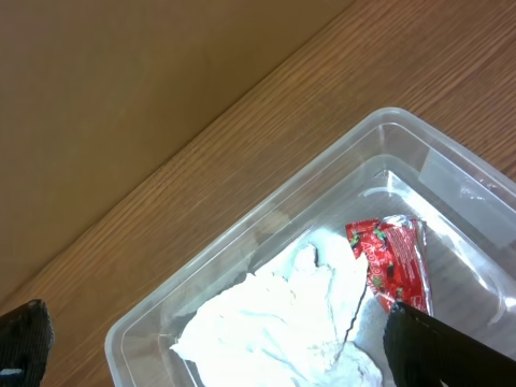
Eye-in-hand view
1. How much lateral travel brings the tool tip in line with the red wrapper seen at (387,238) in cm? Reply in plain English.
In the left-right direction, the red wrapper seen at (387,238) is displaced from the claw by 15.1 centimetres right.
2. how far do I still have to push forward to be even with the red wrapper seen at (387,238)
(in cm) Reply in plain English.
Along where the gripper points, the separation between its tips and the red wrapper seen at (387,238) is 19.4 centimetres.
